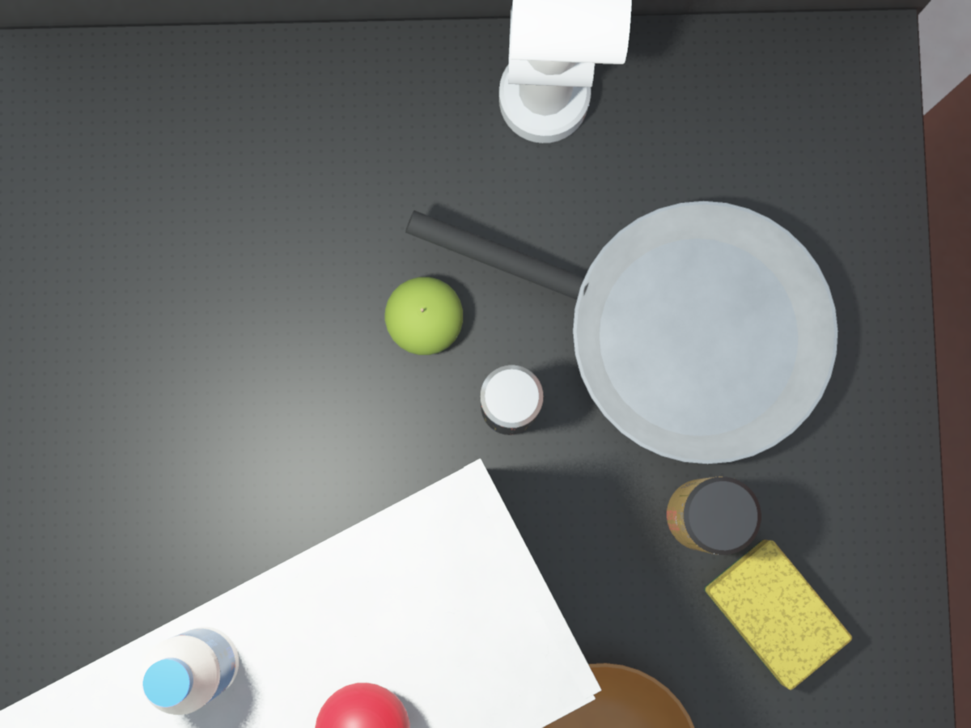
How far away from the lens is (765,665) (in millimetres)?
1314

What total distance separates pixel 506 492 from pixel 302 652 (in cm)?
34.2

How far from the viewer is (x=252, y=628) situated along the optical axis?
1047 millimetres

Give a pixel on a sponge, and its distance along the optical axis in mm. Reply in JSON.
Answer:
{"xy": [778, 613], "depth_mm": 1288}

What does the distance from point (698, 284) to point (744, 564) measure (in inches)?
10.37

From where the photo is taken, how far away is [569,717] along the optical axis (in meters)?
1.313

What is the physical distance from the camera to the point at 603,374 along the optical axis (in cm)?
133.7

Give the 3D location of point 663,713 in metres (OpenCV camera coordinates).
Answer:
(0.161, 0.314, 1.296)

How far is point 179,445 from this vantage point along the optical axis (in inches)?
52.84

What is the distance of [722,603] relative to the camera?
1.289 m

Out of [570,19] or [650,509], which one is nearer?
[570,19]

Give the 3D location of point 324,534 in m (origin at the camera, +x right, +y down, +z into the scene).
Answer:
(-0.149, 0.158, 1.334)

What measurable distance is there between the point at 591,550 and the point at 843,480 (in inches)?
9.60

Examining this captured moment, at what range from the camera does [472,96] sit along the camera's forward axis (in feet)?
4.510

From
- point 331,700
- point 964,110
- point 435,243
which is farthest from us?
point 964,110

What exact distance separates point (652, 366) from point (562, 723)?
1.110 feet

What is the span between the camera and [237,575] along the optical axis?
4.364 feet

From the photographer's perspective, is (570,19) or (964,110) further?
(964,110)
